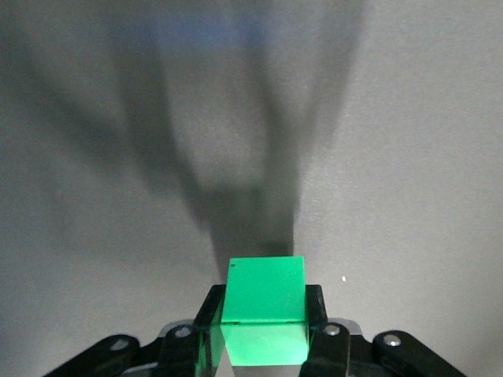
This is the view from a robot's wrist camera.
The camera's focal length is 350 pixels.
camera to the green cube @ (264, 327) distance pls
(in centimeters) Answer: 13.5 cm
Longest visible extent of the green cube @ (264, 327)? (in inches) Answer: 1.8 in
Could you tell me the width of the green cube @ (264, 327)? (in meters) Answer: 0.033 m
